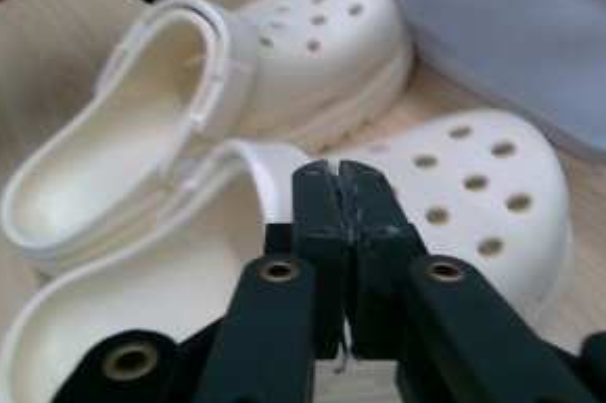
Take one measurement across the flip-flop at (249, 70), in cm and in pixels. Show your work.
Real span ≈ 23.7 cm
Edge pixels: (5, 190), (391, 1)
Span in pixels = √((391 − 5)² + (190 − 1)²) = 430 px
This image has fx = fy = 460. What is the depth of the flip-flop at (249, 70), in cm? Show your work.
Depth = focal length × real span ÷ span in pixels = 460 × 23.7 ÷ 430 = 25.4 cm
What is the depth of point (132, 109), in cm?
27.4
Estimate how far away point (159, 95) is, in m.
0.283
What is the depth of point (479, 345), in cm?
5.5
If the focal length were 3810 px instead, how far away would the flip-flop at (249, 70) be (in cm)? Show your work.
Depth = focal length × real span ÷ span in pixels = 3810 × 23.7 ÷ 430 = 210.0 cm
